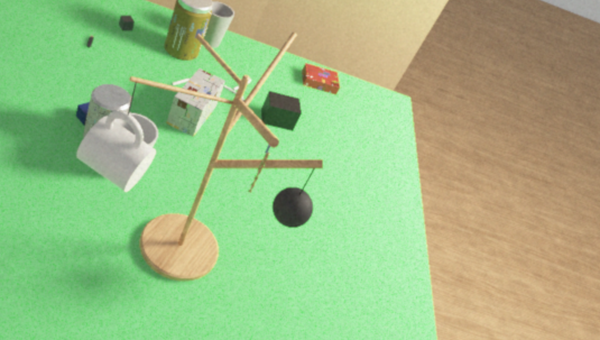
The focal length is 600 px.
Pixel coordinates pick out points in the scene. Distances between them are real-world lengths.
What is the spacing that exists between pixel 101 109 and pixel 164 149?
0.173m

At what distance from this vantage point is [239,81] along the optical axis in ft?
2.599

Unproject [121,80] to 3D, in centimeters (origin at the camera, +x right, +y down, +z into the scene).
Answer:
(-38.9, -19.6, 127.6)

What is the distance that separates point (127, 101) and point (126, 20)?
41.3 cm

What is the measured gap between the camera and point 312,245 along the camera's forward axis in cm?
114.8

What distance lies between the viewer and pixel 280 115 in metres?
1.338

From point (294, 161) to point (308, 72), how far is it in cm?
69.9

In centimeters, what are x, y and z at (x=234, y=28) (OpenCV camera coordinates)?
(-19.6, -42.5, 178.8)

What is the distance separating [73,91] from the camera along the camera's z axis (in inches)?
46.99

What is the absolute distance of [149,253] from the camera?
3.195 ft

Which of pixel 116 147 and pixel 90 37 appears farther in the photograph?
pixel 90 37

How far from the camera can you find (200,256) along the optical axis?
1.009 meters

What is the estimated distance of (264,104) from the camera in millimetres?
1370

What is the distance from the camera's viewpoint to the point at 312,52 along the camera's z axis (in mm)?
1823

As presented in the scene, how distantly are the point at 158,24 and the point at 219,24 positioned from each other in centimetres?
16.6
